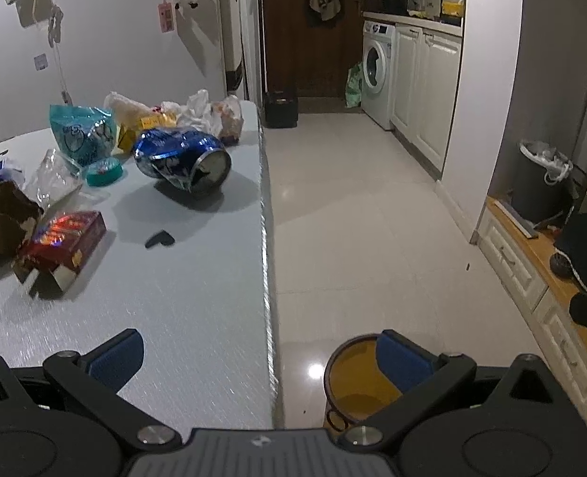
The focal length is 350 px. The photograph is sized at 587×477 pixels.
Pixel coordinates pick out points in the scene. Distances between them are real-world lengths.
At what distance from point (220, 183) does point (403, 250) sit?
1248 mm

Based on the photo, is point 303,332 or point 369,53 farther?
point 369,53

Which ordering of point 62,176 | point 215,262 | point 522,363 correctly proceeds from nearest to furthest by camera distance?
point 522,363 < point 215,262 < point 62,176

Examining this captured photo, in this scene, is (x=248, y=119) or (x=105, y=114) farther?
(x=248, y=119)

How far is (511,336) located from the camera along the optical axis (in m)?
1.088

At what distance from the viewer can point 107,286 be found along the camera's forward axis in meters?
0.246

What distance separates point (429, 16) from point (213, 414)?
2.807 m

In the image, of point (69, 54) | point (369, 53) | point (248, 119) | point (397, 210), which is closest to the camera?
point (248, 119)

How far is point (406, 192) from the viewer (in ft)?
6.098

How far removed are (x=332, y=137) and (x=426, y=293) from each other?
153.8cm

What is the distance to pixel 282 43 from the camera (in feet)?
9.106

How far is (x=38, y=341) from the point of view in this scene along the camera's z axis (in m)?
0.198

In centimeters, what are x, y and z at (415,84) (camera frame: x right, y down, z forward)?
(77.9, -95.6, 196.6)

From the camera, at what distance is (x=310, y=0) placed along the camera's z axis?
257.5 cm

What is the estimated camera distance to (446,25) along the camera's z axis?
1.443 metres

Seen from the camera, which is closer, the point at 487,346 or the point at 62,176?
the point at 62,176

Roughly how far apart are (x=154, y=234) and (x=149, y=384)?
0.153 metres

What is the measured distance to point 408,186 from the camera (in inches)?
75.11

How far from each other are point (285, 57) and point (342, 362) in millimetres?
2805

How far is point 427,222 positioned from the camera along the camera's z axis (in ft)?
5.379

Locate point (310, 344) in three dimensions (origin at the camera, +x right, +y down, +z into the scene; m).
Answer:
(0.058, 0.335, 1.090)

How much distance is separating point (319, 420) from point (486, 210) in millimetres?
1117

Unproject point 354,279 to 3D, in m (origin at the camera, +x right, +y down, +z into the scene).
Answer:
(0.236, 0.155, 1.330)
